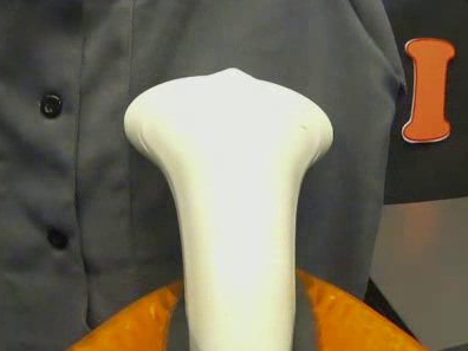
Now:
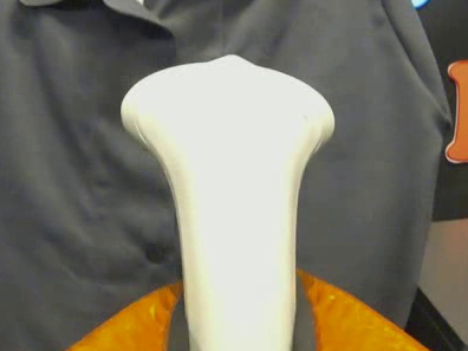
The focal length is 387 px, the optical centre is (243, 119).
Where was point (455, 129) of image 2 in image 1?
[412, 107]
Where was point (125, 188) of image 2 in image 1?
[23, 161]
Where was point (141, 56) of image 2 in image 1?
[45, 10]
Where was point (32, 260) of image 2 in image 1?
out of view
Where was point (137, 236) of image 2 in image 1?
[37, 217]
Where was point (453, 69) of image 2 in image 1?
[410, 46]
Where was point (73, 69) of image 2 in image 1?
out of view
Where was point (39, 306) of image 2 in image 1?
out of view
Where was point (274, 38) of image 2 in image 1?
out of view
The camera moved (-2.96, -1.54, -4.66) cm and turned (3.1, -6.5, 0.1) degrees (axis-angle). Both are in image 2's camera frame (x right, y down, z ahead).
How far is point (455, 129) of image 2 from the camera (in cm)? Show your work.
In image 1: (412, 107)
Lens distortion: too large to triangulate
Depth ≈ 101.9 cm
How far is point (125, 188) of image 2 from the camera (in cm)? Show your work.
In image 1: (23, 161)
Lens distortion: too large to triangulate
Depth ≈ 29.2 cm
